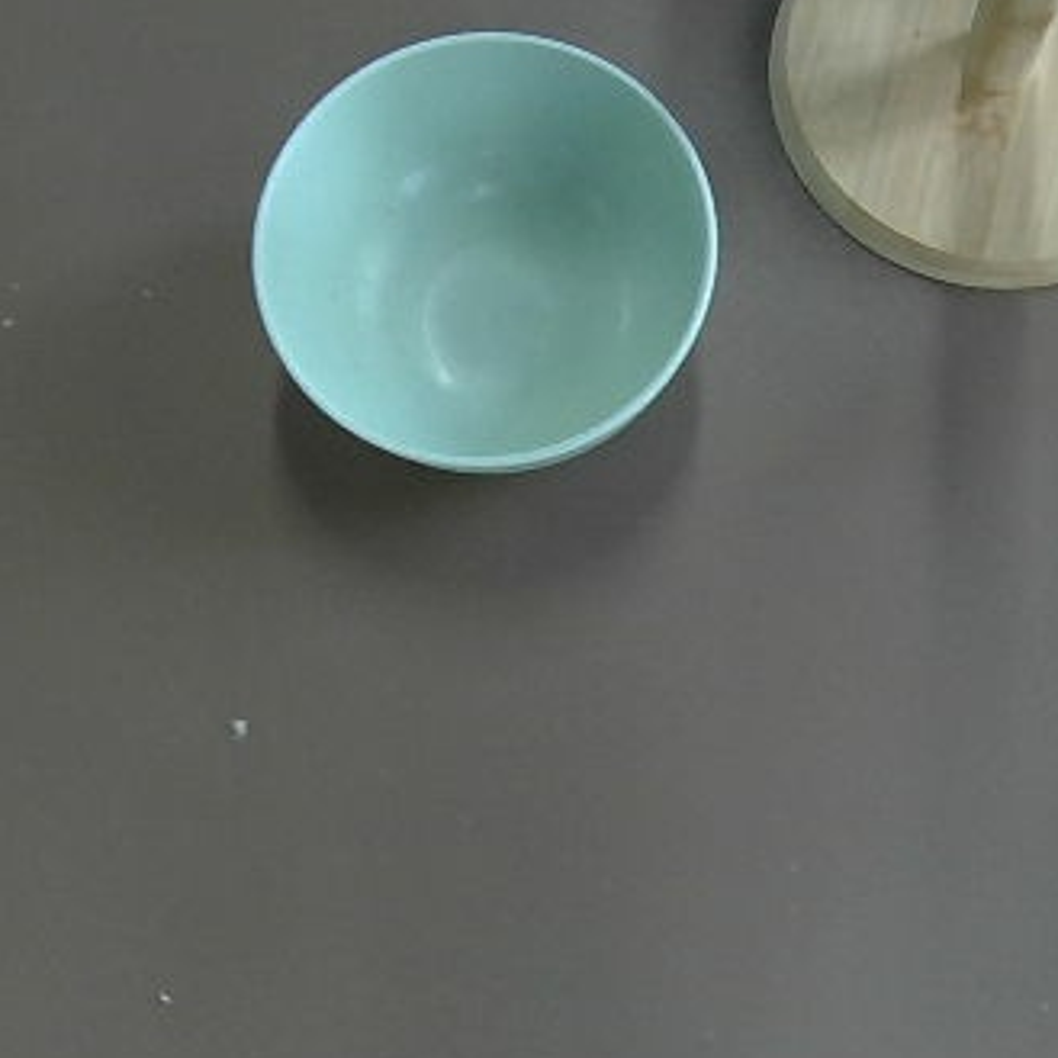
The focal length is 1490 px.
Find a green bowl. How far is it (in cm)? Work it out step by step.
Position in the image: (487, 226)
Opposite edges: (284, 150), (687, 351)
Apparent span = √((687 - 284)² + (351 - 150)²) = 450 px
Physical span ≈ 13.3 cm
Distance = focal length · physical span / apparent span = 1490 · 13.3 / 450 = 44.0 cm
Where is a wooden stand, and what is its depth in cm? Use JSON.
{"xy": [1001, 43], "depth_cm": 45.5}
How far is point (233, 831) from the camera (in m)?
0.454
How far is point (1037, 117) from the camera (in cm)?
48.0
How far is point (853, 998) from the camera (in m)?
0.439
